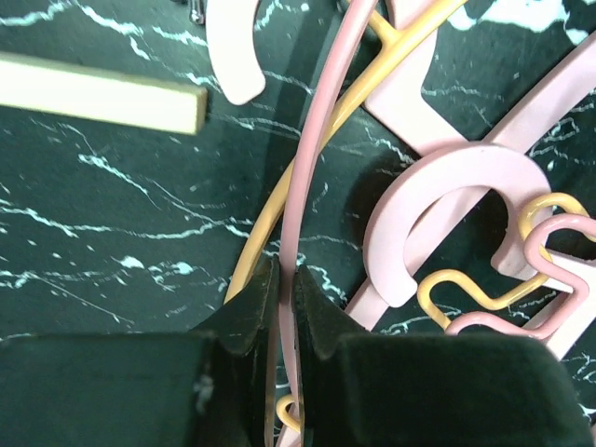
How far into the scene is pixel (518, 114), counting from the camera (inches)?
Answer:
~5.5in
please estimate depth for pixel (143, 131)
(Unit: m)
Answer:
~0.136m
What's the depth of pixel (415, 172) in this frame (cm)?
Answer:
~13.1cm
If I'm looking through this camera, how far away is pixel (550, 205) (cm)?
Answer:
~14.6cm
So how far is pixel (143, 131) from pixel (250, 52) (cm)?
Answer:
~4.9cm
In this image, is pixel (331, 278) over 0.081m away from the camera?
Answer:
yep
